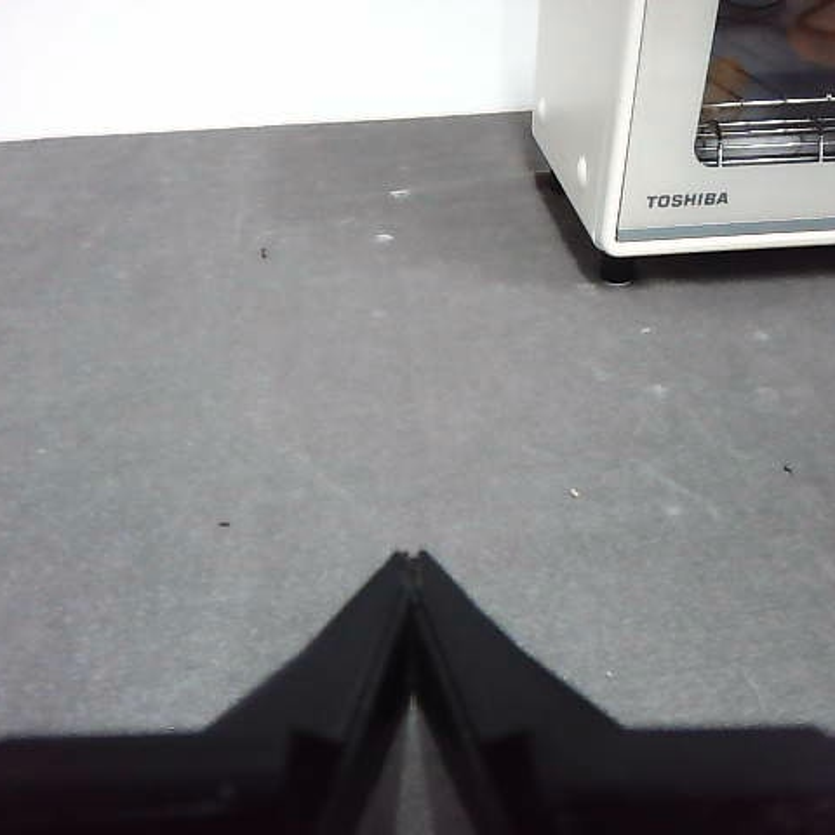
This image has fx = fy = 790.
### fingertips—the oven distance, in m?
0.329 m

